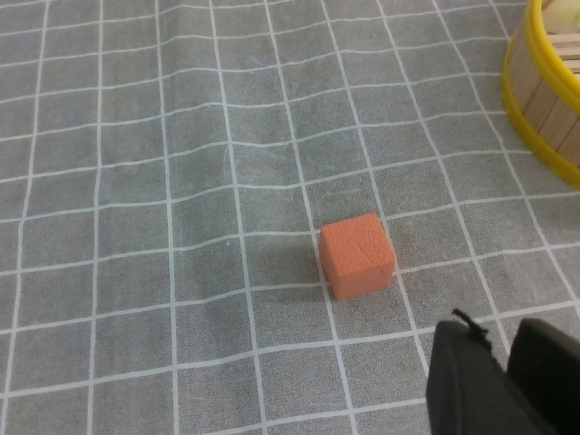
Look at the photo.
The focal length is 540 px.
What depth does the camera see the point at [265, 138] at? Tell me briefly. Answer: Somewhere near 0.404m.
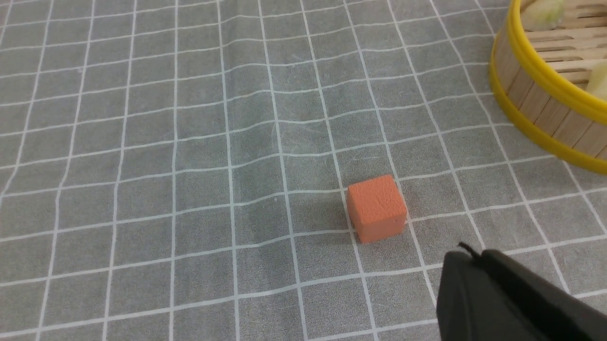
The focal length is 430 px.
What depth does the camera see the point at [487, 95] at? Tell me briefly. Answer: Somewhere near 0.407m.
